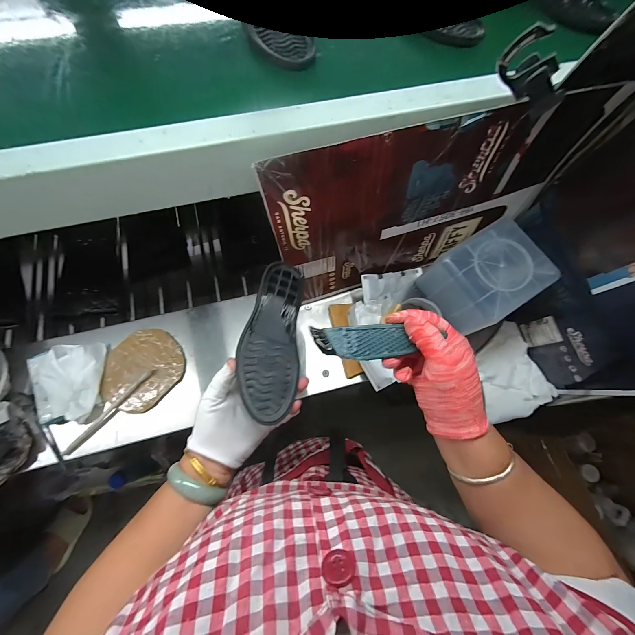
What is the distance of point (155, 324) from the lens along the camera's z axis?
1.959 ft

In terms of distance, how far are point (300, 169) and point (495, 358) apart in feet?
1.64

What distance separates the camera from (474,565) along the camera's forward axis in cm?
20.5

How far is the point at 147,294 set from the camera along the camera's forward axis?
664 millimetres

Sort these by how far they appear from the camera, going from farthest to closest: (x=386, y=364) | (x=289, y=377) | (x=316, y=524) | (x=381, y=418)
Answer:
(x=381, y=418)
(x=289, y=377)
(x=386, y=364)
(x=316, y=524)

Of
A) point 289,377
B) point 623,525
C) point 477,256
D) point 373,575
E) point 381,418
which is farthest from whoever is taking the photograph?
point 623,525

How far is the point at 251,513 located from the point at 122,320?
0.57 meters

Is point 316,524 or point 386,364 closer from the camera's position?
point 316,524

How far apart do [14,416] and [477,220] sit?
3.061ft

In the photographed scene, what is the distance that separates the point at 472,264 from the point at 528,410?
31.1 centimetres

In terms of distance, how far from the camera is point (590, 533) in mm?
267

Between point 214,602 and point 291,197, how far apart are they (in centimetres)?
39.1

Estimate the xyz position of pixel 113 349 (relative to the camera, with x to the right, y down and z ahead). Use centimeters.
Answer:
(-41.2, 6.4, 56.7)

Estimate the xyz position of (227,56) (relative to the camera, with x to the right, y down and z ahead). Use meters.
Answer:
(-0.123, -0.355, 0.382)

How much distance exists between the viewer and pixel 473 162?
393mm

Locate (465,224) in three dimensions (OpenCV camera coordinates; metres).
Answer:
(0.275, -0.173, 0.524)

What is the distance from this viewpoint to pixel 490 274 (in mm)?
433

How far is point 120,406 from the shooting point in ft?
1.74

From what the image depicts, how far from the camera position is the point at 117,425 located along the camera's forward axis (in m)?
0.53

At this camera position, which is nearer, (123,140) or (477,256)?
(123,140)

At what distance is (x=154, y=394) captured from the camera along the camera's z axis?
0.54 metres

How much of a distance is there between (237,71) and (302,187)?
0.644 ft

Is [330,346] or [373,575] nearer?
[373,575]
